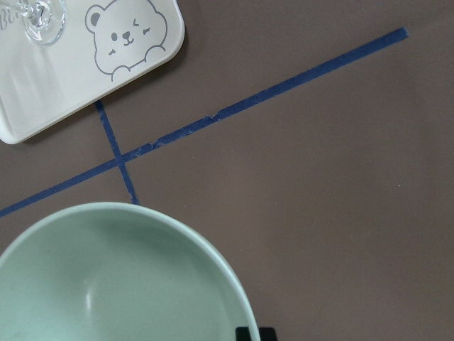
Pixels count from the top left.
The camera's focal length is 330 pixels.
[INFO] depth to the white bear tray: 0.38 m
